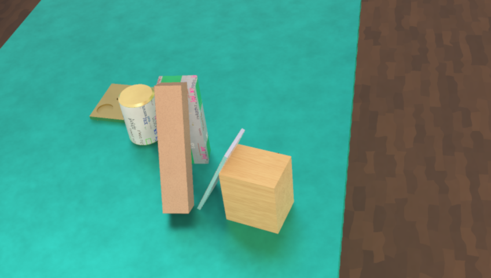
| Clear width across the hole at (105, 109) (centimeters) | 3.7 |
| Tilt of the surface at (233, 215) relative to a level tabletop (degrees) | 90 |
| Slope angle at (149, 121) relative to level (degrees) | 90 |
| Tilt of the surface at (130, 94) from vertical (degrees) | 90 |
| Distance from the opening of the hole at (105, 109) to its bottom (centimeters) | 0.4 |
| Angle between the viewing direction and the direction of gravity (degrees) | 48 |
